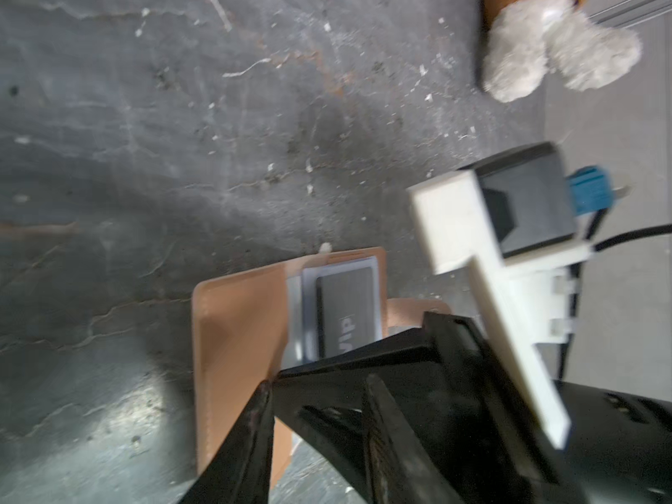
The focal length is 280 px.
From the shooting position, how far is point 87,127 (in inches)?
4.02

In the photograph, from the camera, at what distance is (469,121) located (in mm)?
356

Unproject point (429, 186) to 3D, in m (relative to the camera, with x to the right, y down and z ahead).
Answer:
(0.031, -0.021, 0.096)

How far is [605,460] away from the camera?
107mm

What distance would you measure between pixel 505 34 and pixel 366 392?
422 mm

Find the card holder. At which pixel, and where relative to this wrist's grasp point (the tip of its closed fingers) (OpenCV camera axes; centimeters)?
(240, 332), offset (-4.1, -1.0, 4.1)

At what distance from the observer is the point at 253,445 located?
69 millimetres

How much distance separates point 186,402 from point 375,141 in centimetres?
20.3

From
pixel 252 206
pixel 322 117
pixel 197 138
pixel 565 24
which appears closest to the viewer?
pixel 197 138

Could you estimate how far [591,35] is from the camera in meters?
0.358

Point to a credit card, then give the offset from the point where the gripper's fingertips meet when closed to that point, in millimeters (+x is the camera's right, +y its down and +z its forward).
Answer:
[347, 314], offset (13, -9, 92)

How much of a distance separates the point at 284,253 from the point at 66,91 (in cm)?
11.4

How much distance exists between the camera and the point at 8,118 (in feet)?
0.288

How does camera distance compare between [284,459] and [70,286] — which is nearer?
[70,286]

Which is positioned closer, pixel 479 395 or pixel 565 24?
pixel 479 395

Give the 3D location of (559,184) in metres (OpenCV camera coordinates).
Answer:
(0.068, -0.019, 0.089)

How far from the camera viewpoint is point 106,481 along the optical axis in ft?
0.365

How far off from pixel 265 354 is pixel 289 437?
58 millimetres

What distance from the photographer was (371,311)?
0.674 ft
